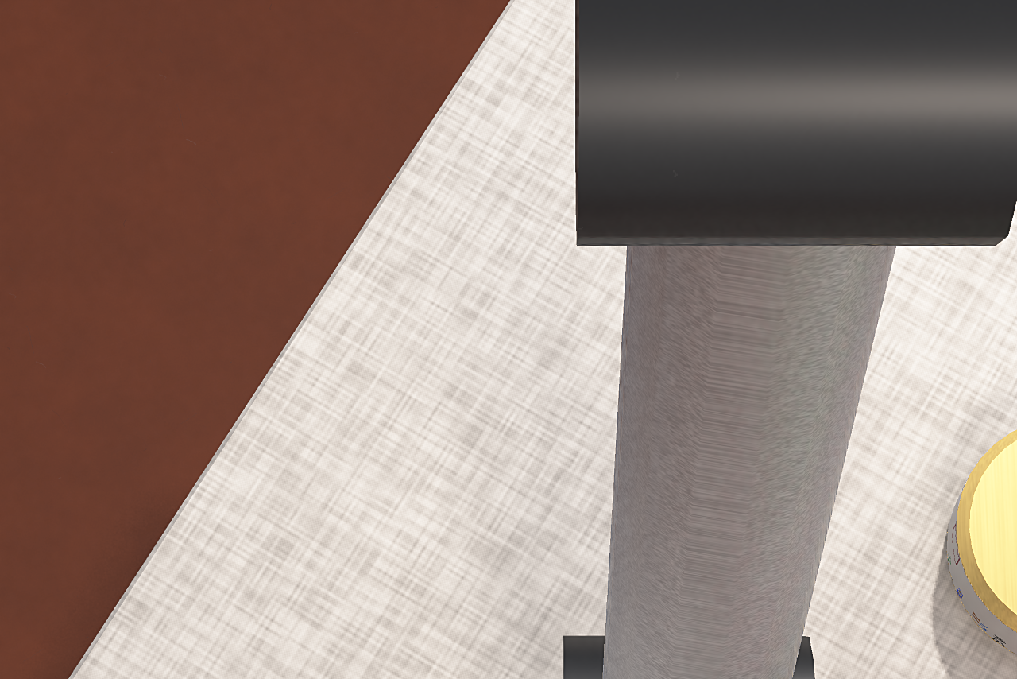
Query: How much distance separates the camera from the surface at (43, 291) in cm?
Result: 194.5cm.
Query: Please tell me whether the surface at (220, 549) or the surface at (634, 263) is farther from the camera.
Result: The surface at (220, 549).
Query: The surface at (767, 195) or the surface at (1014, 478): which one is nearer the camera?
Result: The surface at (767, 195).
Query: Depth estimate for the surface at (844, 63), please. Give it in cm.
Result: 52.5cm.
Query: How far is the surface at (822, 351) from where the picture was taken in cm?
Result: 62.3cm.
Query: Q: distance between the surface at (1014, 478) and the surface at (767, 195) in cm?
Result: 54.4cm.
